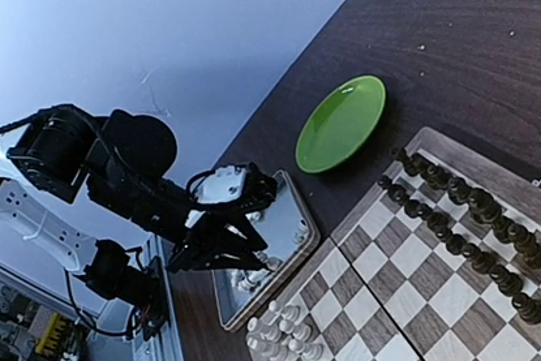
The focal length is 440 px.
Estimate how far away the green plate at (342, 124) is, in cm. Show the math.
Actual size: about 15.2 cm
Edges: (303, 172), (377, 78)
Apparent size = sqrt((377 - 303)^2 + (172 - 78)^2) = 120 px
Depth = focal length * actual size / apparent size = 440 * 15.2 / 120 = 55.7 cm
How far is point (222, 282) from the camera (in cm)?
57.8
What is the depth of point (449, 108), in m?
0.445
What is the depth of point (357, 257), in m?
0.388
